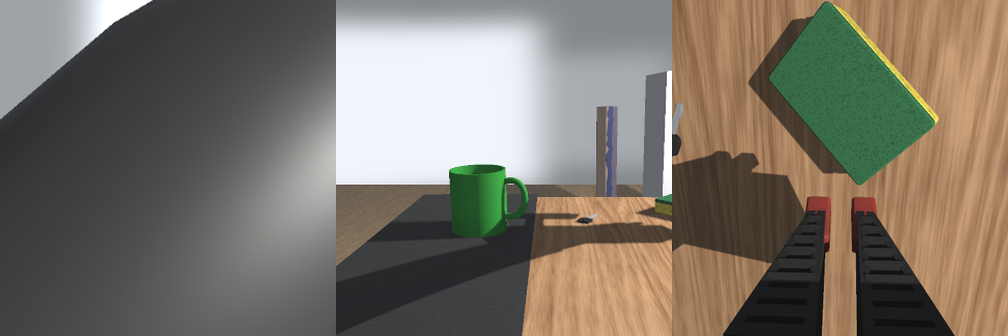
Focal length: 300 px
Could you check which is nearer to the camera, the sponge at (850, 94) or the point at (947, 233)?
the sponge at (850, 94)

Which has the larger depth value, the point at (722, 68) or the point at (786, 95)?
the point at (722, 68)

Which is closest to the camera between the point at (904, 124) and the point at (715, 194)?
the point at (904, 124)

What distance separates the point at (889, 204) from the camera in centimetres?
approximately 19.5 centimetres

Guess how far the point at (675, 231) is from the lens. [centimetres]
approximately 29.2 centimetres

